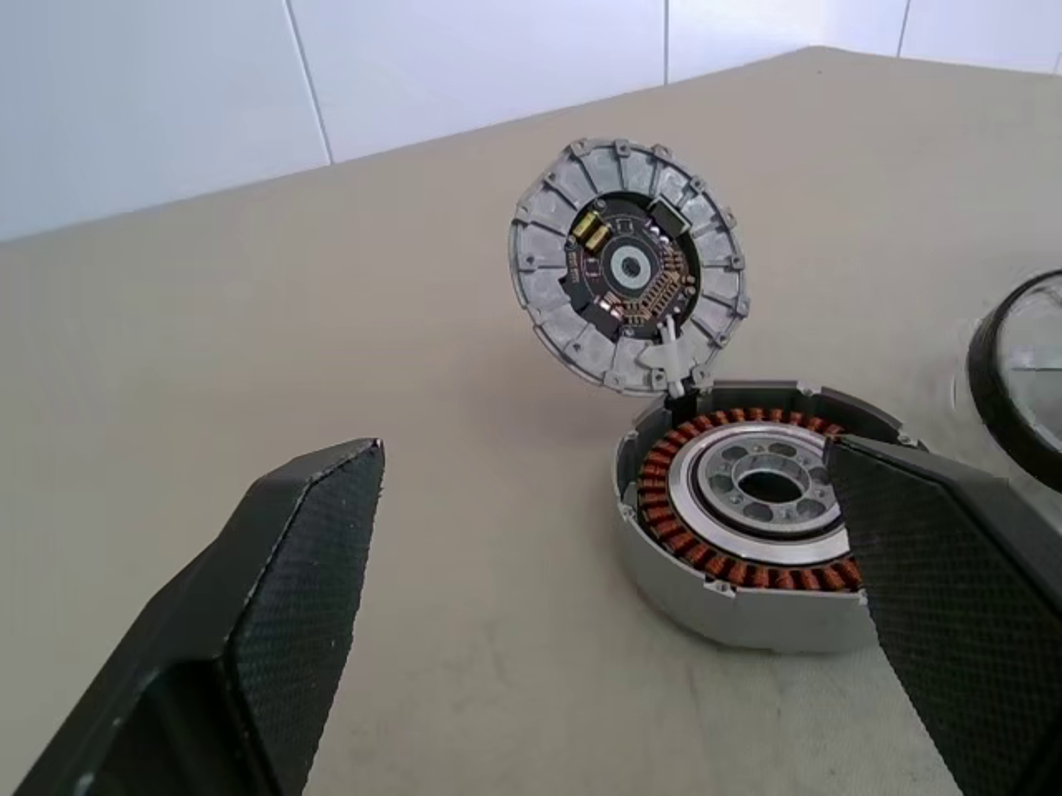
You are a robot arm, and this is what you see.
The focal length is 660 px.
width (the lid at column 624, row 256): 8 cm
